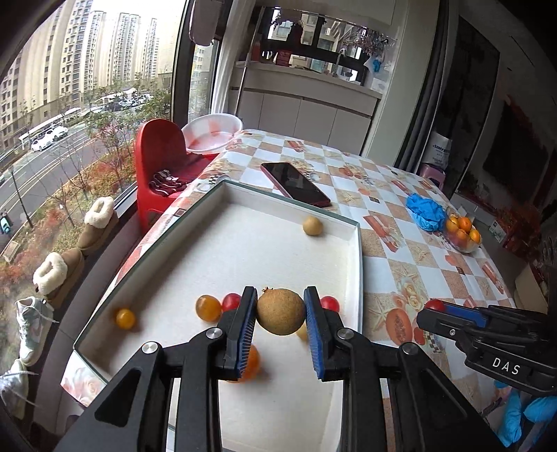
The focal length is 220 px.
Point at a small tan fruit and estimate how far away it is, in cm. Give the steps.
Pixel: (312, 226)
Edges: (305, 219), (320, 234)
Apparent span = √((320 − 305)² + (234 − 219)²) = 21 px
Real span ≈ 2.9 cm
Depth = focal length × real span / apparent span = 220 × 2.9 / 21 = 30.4 cm
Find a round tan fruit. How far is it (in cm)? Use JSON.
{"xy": [281, 309], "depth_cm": 10.3}
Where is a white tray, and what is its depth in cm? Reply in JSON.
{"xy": [242, 236], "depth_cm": 27.1}
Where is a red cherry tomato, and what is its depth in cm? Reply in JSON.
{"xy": [327, 301], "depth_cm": 19.9}
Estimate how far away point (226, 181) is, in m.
0.30
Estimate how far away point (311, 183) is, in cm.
41.3
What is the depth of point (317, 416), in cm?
12.8
